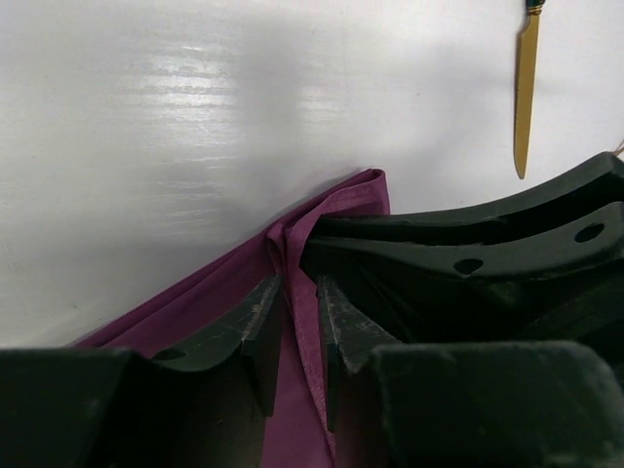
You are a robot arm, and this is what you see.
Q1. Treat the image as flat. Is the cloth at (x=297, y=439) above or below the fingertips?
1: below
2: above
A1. 1

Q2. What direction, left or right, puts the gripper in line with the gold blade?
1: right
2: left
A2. 1

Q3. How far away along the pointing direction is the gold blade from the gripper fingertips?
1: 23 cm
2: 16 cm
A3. 2

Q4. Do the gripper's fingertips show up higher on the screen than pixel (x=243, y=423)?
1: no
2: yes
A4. 2

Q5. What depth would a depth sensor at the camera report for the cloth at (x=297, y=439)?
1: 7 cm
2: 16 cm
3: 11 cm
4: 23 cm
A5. 4

